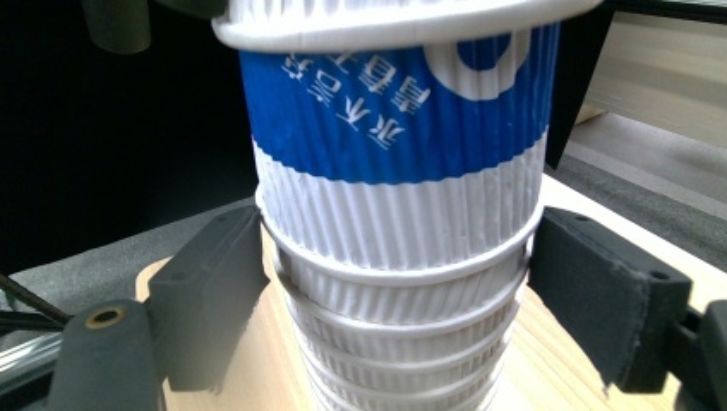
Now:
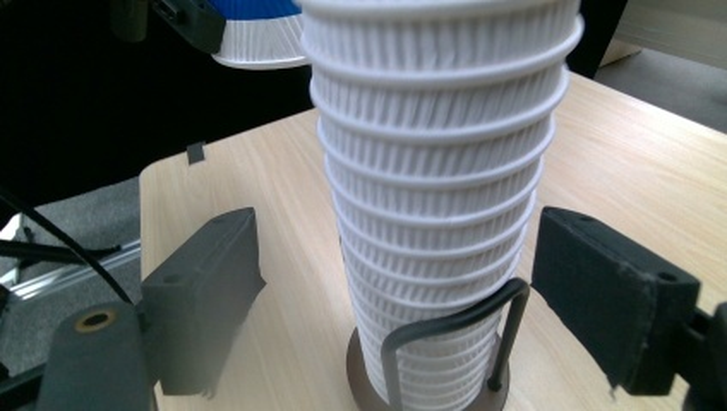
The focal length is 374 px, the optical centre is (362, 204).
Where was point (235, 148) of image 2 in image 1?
hidden
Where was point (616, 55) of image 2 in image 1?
[589, 114]
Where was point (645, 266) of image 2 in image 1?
on the gripper
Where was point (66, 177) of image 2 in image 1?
[53, 241]
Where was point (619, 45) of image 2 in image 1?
[590, 107]
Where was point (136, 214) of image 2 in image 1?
[124, 276]
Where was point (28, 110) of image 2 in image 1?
[21, 179]
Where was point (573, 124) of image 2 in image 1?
hidden
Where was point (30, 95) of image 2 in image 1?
[25, 165]
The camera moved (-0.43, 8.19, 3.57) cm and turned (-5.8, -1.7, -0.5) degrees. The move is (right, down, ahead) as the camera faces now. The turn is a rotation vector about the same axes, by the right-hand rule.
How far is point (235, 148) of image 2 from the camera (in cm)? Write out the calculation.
In image 1: hidden, so can't triangulate
Estimated depth ≈ 49.1 cm
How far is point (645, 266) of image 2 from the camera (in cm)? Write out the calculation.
In image 1: it moves with the camera, so can't triangulate
Estimated depth ≈ 6.9 cm
